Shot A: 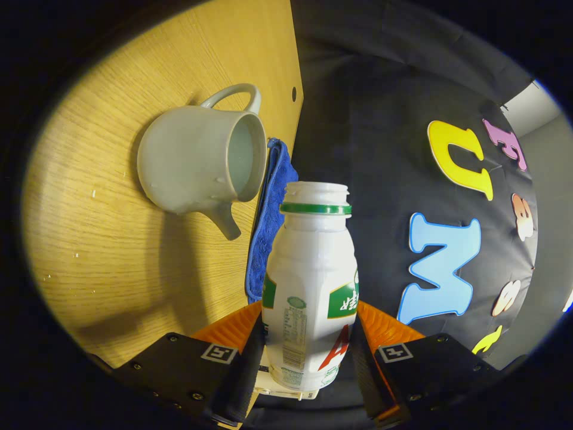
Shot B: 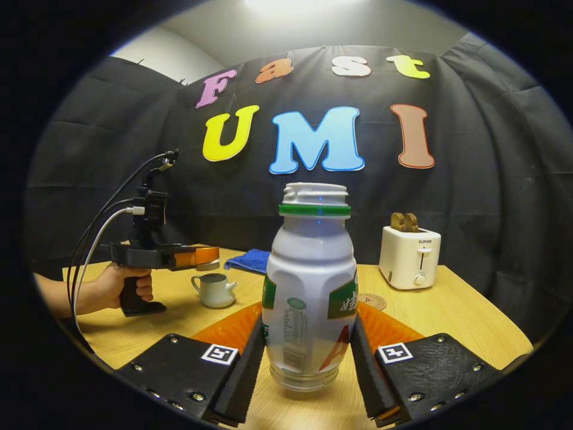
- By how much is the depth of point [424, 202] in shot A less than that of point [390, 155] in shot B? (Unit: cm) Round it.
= 15
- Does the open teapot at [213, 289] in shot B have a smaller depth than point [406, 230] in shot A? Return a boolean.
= True
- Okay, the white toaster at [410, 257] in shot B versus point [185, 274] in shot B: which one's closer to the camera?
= white toaster at [410, 257] in shot B
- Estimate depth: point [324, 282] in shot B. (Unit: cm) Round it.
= 8
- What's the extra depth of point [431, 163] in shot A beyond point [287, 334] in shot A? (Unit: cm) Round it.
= 34
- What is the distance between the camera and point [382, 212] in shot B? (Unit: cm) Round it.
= 60
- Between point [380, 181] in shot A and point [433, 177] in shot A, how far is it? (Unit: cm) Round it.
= 17
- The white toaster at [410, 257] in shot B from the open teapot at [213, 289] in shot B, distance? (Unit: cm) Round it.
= 44
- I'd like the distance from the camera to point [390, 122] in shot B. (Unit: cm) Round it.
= 56
